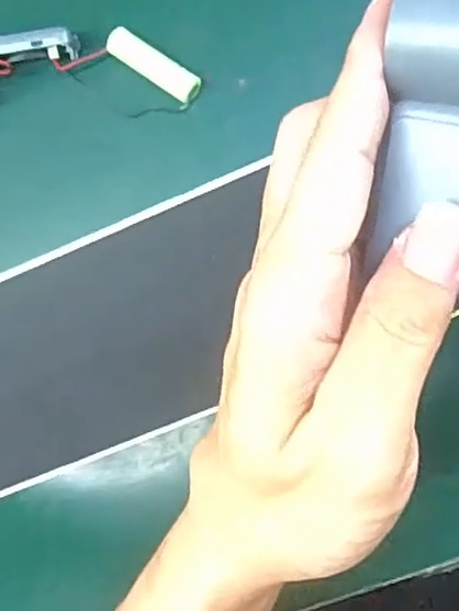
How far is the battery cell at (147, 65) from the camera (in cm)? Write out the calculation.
Edges: (109, 35), (197, 94)
Actual size ≈ 5.3 cm
Size in the image = √((197 - 109)² + (94 - 35)²) = 106 px
Focal length ≈ 700 px
Distance from the camera = focal length · actual size / size in the image = 700 · 5.3 / 106 = 35.0 cm
